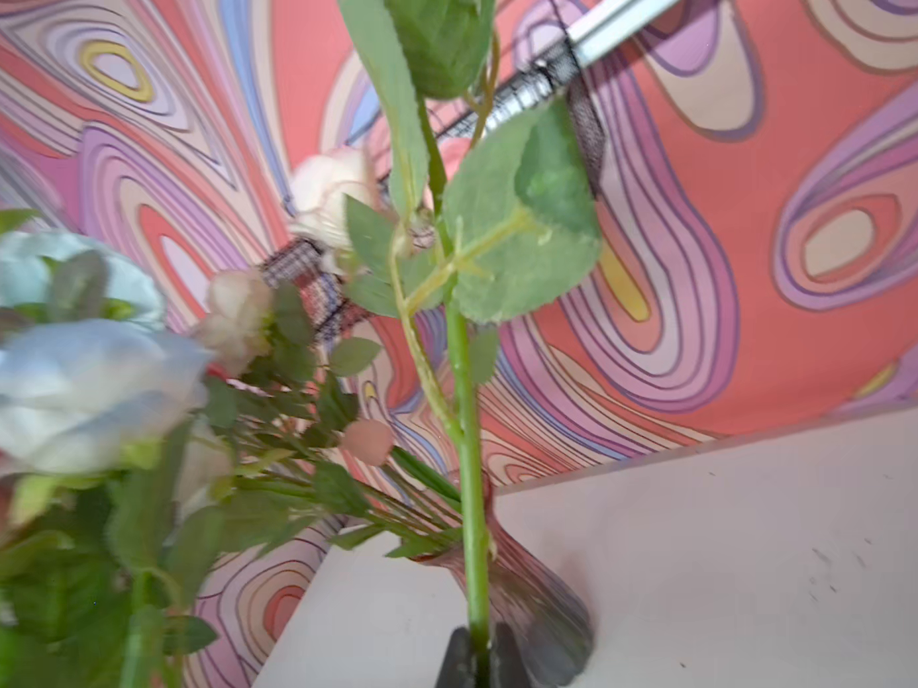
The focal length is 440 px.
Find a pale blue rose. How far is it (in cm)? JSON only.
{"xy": [84, 387], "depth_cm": 15.3}
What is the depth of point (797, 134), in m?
0.403
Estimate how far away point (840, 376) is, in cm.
50.3
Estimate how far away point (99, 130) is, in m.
0.620
